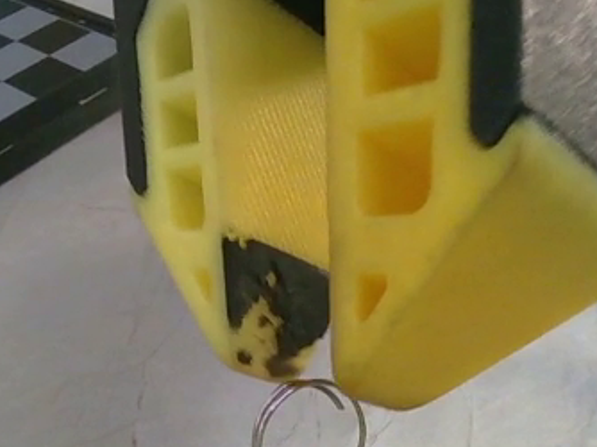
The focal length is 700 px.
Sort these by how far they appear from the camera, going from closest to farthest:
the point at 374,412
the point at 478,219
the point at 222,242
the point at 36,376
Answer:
the point at 478,219 < the point at 222,242 < the point at 374,412 < the point at 36,376

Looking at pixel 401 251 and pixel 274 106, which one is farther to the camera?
pixel 274 106

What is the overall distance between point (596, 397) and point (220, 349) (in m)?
0.261

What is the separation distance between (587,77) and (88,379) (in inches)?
11.94

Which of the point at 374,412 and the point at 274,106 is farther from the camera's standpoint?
the point at 374,412

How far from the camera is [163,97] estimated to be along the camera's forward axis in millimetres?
112

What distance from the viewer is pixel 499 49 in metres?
0.068

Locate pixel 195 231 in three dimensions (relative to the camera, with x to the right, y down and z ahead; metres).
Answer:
(-0.016, 0.001, 0.107)

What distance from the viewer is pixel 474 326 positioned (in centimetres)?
8.1

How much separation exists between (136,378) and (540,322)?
0.903 ft

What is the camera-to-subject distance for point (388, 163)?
3.28 inches

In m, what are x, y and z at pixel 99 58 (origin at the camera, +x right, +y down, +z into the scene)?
(-0.136, -0.112, 0.484)

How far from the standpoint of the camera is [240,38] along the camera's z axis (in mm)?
107

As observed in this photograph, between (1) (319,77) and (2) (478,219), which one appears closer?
(2) (478,219)

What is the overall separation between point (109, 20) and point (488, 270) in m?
0.497

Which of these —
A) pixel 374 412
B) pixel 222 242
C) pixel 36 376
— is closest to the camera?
pixel 222 242

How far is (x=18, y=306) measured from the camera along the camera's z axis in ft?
1.210

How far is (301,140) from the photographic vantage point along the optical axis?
4.49 inches

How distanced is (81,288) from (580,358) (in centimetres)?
25.5

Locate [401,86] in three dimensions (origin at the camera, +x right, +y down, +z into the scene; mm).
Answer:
(12, -15, 83)

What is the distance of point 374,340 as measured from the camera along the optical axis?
8.0 centimetres

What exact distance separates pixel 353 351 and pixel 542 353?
27.6 cm

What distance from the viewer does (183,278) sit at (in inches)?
4.31
